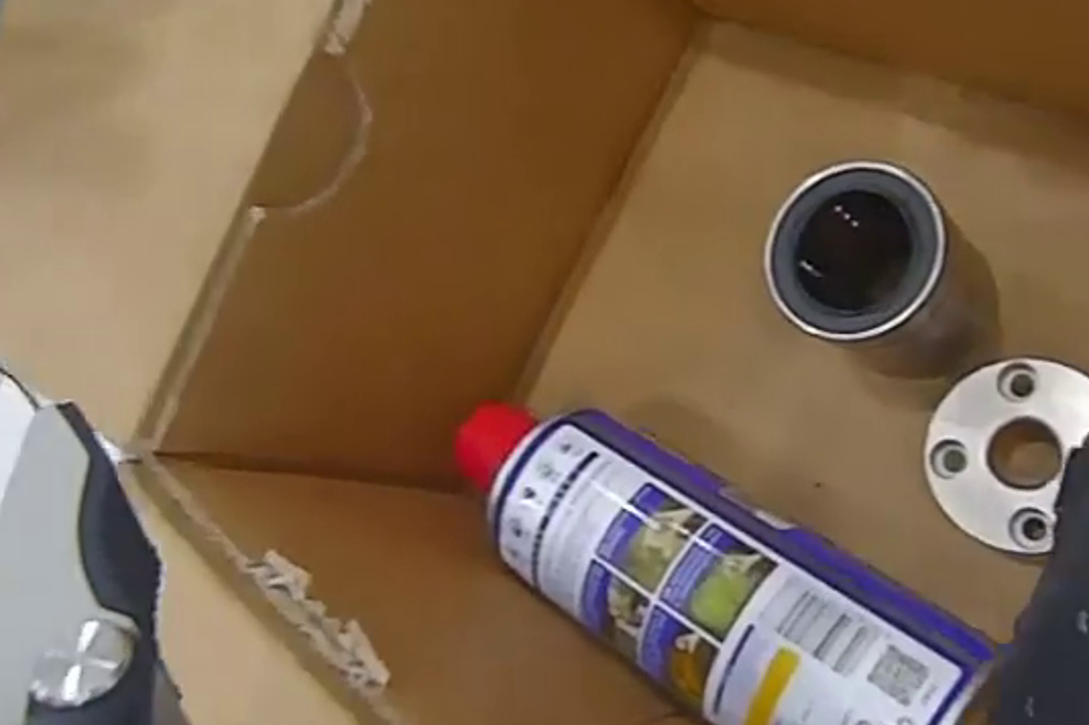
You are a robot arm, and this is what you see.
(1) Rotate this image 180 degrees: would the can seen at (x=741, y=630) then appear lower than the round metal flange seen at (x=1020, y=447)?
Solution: no
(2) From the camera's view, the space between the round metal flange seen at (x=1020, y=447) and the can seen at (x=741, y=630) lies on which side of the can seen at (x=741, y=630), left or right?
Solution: right
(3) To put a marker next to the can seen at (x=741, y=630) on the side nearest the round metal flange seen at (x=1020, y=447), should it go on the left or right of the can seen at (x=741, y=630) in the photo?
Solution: right
